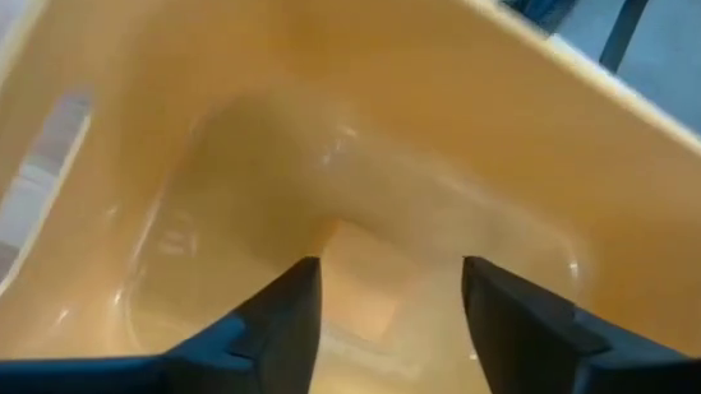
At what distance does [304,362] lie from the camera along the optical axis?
0.085m

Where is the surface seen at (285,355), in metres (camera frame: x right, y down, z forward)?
(-0.011, 0.027, 0.071)

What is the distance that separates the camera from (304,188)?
0.496 ft

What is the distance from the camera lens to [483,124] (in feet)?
0.432

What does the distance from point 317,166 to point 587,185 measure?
0.095 m

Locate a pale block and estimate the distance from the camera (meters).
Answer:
(363, 296), 0.157 meters

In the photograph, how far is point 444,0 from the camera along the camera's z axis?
8.8cm

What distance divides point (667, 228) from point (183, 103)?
6.46 inches

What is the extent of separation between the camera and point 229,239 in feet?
0.480

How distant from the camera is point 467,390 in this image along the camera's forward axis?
16.8 centimetres

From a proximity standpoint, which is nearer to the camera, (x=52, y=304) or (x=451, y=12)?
(x=451, y=12)

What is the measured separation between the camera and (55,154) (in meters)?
0.137

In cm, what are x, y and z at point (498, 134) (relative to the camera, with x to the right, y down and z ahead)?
(4.8, -2.0, 13.4)

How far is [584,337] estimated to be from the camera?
63 mm

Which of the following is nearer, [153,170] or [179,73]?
[179,73]

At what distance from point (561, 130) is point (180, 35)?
0.106 meters

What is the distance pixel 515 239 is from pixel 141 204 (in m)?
0.143

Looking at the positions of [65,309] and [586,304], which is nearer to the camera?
[65,309]
